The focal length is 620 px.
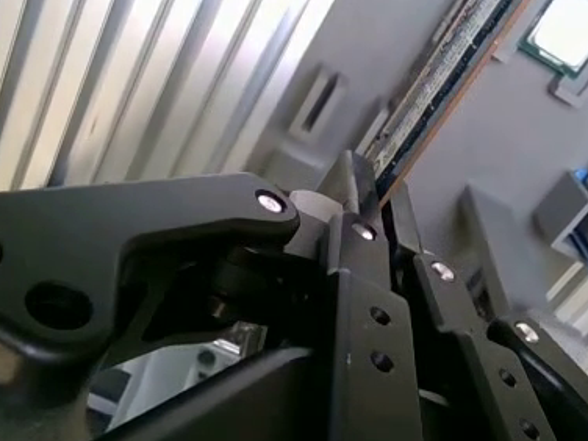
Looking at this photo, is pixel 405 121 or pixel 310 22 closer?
pixel 405 121

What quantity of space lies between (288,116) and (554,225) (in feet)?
0.522

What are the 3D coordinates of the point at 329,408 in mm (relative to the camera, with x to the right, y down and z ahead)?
(4, 22, 72)

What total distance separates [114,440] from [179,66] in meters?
0.295

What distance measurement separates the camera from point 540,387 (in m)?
0.104

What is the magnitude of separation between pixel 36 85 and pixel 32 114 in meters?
0.018

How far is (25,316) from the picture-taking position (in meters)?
0.065

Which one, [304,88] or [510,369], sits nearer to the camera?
[510,369]

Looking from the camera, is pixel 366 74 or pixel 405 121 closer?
pixel 405 121

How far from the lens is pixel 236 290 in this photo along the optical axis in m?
0.103

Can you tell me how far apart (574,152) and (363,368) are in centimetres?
30.2

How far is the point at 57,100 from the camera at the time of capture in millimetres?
353

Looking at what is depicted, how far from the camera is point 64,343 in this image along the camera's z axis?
0.212 ft

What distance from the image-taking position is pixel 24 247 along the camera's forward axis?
0.241ft

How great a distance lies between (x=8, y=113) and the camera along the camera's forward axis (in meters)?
0.360

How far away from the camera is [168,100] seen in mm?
347

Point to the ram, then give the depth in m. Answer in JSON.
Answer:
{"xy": [441, 75], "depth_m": 0.131}

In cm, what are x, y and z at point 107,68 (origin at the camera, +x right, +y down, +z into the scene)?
(-10.0, -8.3, 34.1)
